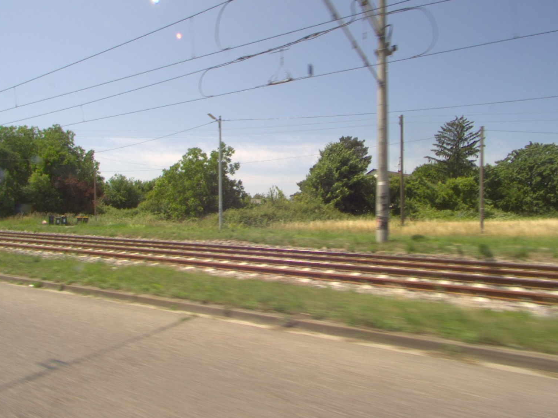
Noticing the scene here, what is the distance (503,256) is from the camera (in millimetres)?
11211

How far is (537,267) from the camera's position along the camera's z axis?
984cm

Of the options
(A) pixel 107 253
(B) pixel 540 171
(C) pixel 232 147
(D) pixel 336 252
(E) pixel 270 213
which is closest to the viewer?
(A) pixel 107 253

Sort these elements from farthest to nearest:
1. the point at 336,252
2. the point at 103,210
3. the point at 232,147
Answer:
the point at 103,210 > the point at 232,147 > the point at 336,252

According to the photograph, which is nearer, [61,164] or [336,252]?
[336,252]

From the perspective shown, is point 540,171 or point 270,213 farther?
point 540,171

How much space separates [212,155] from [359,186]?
19.8 m

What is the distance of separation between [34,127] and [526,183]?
299 feet

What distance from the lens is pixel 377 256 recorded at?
11.8 m

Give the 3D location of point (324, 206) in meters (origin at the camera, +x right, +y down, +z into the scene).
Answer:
(5.22, -0.30, 42.06)

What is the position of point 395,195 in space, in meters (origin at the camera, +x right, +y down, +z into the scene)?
(15.58, -1.74, 49.25)

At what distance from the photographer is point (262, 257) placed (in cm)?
1116

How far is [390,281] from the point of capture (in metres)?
7.12

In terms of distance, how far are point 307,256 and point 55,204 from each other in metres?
42.9

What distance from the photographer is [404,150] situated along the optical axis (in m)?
31.7

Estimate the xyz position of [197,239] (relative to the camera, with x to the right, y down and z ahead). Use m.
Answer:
(-3.77, 1.35, 16.61)

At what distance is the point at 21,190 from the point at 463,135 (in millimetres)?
77957

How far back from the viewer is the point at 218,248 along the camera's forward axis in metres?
14.5

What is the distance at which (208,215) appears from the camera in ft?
113

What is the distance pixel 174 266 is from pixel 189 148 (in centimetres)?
3401

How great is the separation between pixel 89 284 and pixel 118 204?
50793 mm

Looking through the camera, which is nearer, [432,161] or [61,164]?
[61,164]

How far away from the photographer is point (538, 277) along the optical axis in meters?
8.59
